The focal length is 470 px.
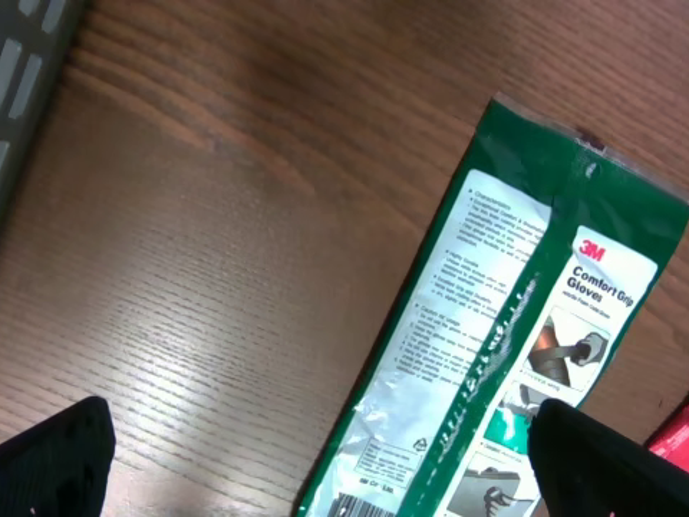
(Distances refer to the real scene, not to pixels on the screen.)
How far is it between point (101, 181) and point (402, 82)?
0.546ft

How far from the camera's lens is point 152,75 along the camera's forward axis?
0.23 metres

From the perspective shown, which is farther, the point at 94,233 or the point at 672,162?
the point at 672,162

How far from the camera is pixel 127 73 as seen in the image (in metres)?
0.23

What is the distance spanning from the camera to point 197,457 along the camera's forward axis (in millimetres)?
260

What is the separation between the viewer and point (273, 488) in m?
0.27

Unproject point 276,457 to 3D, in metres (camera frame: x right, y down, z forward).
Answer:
(-0.040, 0.115, 0.268)

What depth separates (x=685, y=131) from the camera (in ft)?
0.92

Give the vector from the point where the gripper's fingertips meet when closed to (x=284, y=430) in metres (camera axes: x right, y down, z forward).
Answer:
(-0.028, 0.065, 0.171)

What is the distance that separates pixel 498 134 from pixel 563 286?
91mm

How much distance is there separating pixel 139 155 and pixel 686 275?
0.33 meters

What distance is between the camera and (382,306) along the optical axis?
0.27 metres

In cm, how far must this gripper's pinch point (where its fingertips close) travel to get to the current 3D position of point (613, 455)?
5.2

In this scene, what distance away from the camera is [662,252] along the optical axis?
278 mm

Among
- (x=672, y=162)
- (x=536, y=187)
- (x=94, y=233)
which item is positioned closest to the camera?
(x=94, y=233)

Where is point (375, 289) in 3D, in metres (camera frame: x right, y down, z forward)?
(0.017, 0.017, 0.263)

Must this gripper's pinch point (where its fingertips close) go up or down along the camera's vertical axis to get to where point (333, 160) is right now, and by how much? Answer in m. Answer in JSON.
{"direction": "up", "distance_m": 0.087}

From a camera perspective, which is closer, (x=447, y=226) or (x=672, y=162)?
(x=447, y=226)

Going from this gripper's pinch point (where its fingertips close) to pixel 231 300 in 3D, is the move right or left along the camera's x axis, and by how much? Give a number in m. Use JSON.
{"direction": "left", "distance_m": 0.055}

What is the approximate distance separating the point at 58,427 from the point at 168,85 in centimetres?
19.9

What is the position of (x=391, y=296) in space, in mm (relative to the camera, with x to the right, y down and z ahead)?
(26, 21, 265)

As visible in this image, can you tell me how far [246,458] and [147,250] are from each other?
5.16 inches

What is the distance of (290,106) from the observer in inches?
9.57

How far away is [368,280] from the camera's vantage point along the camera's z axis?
26.2cm

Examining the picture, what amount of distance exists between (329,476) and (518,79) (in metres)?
0.24

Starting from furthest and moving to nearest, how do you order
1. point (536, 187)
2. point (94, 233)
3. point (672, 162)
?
point (672, 162) → point (536, 187) → point (94, 233)
